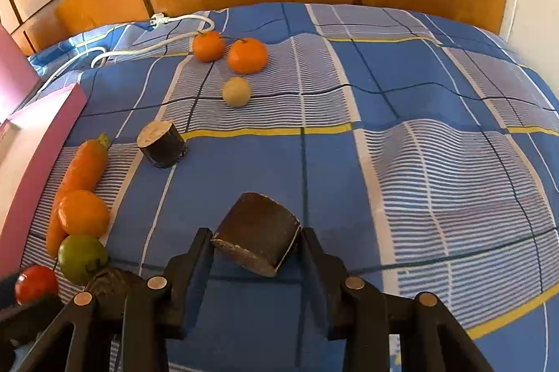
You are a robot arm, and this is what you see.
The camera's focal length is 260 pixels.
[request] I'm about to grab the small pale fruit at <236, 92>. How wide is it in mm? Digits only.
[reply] 25
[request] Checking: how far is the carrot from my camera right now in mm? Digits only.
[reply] 166
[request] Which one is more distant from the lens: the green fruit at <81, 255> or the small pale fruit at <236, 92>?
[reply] small pale fruit
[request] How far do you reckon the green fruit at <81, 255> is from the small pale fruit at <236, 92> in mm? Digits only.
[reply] 165
